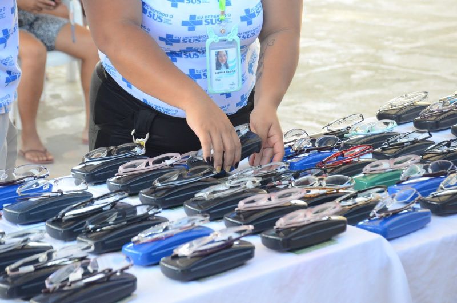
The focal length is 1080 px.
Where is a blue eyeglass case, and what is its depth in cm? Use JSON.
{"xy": [161, 246], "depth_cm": 163.6}
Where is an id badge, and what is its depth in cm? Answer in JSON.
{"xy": [223, 62], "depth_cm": 225.9}
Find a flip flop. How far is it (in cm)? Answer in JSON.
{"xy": [35, 151], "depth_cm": 479.2}
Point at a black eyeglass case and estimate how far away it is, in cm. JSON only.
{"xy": [208, 262], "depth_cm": 158.2}
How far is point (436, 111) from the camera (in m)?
2.393
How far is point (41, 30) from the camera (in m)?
4.861
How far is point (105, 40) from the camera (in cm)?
216.6
